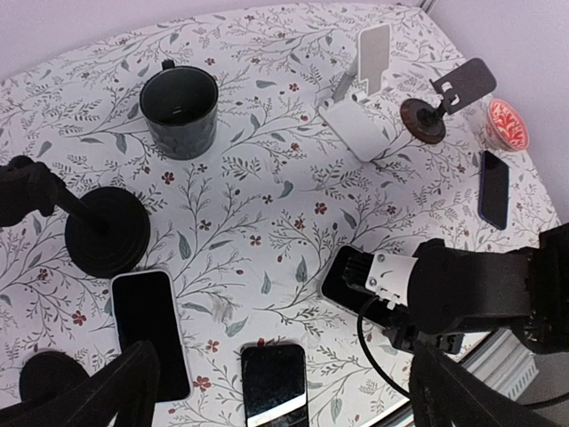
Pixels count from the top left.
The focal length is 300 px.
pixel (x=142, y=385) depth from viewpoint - 8.1 centimeters
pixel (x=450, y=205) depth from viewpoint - 42.6 centimeters
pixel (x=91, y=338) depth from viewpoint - 28.1 centimeters
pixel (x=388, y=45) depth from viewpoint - 32.5 centimeters
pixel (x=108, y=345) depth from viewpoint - 28.3 centimeters
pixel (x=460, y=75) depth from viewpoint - 38.8 centimeters
